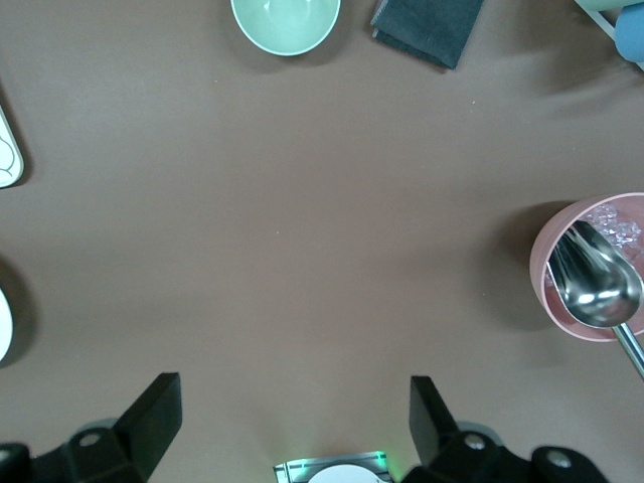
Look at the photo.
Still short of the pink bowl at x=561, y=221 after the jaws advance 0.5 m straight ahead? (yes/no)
no

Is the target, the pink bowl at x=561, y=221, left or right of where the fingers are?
right

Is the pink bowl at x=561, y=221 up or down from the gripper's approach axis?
up

